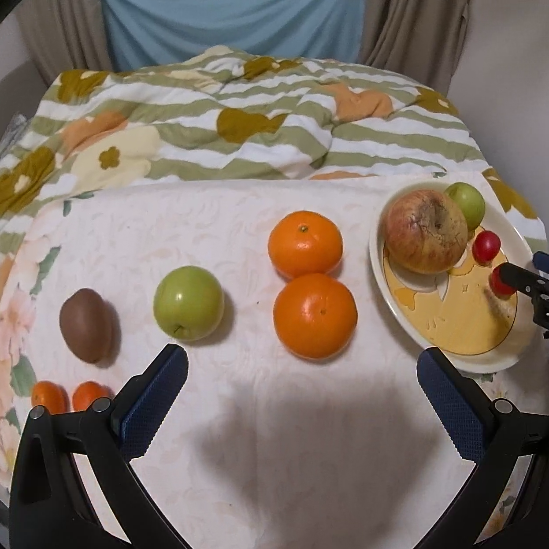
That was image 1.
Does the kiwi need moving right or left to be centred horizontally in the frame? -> right
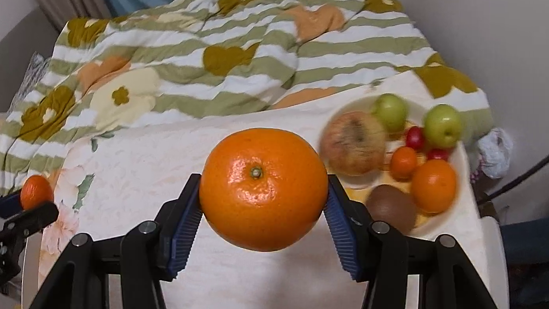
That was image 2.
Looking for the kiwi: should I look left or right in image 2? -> right
